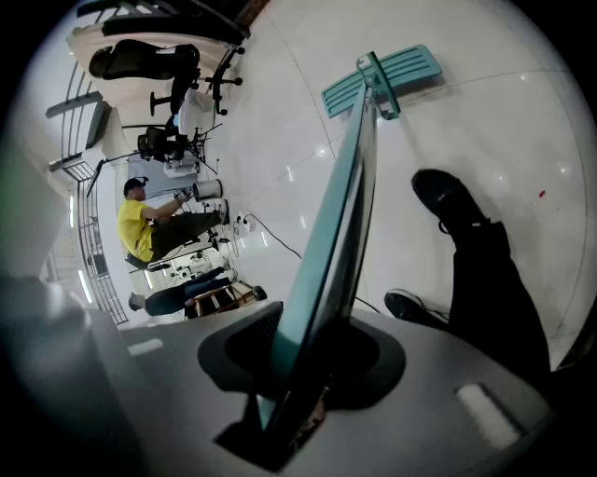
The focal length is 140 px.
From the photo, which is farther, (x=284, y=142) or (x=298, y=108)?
(x=284, y=142)

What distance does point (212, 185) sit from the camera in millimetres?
1314

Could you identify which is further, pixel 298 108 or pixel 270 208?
pixel 270 208

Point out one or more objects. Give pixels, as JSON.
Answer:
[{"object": "teal shaft", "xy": [329, 243]}, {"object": "office chair", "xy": [140, 58]}]

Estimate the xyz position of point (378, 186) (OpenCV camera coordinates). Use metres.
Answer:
(0.225, -0.142, 0.363)

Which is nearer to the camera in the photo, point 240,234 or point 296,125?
point 296,125

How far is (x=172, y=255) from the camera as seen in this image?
1946 millimetres

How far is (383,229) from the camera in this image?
0.39 metres

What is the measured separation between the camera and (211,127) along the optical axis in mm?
1252

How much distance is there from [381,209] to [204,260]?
4287 millimetres

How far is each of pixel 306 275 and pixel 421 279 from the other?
45.3cm

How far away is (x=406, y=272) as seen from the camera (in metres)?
0.37

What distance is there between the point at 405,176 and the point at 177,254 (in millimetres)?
2936

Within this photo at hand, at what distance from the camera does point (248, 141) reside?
773mm

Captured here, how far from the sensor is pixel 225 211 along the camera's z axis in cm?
135.6

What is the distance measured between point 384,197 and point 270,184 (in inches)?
22.16

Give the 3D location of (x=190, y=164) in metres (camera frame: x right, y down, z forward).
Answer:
(-2.154, -1.421, 2.199)

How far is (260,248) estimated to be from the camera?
0.99 m
